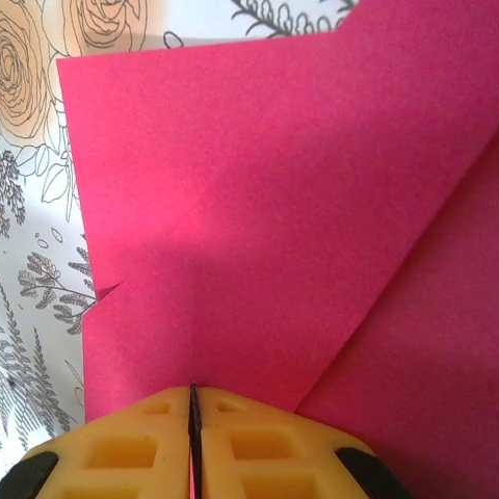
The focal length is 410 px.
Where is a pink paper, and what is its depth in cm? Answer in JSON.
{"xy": [282, 168], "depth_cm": 6.2}
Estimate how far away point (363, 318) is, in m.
0.062
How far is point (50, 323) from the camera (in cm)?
13.6
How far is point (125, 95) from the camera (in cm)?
7.7
